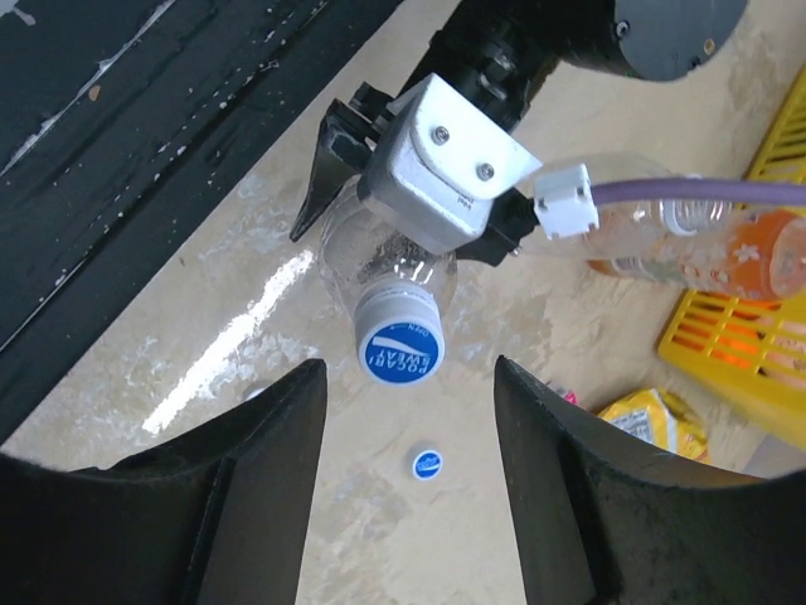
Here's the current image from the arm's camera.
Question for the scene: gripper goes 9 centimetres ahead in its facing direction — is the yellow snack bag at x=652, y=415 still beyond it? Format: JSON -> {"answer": true}
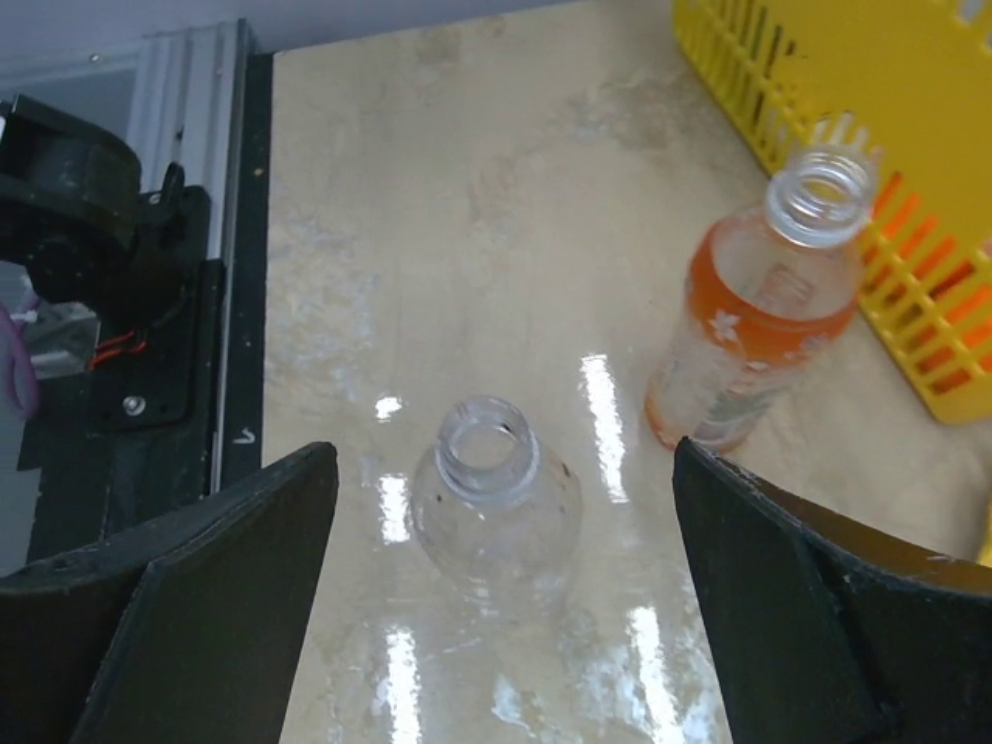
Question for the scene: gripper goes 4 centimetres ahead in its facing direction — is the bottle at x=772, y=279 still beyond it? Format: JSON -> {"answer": true}
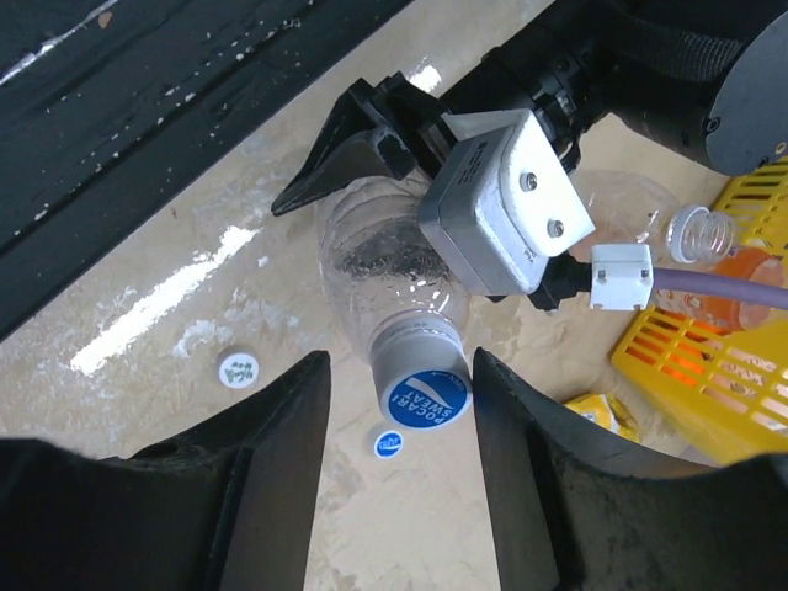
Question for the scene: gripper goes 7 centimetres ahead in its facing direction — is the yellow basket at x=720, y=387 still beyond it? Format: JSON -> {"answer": true}
